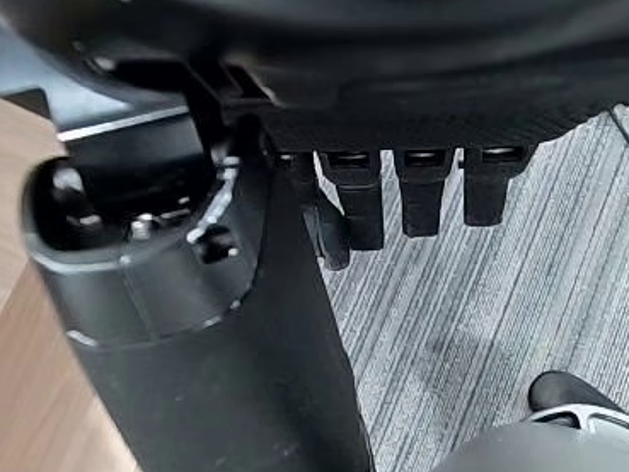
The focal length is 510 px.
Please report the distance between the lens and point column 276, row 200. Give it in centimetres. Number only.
6.8
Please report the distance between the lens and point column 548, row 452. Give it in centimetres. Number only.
9.6
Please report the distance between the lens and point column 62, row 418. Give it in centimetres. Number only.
49.9
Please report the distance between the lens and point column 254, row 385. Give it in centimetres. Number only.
6.8
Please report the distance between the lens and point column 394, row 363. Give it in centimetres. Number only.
53.3
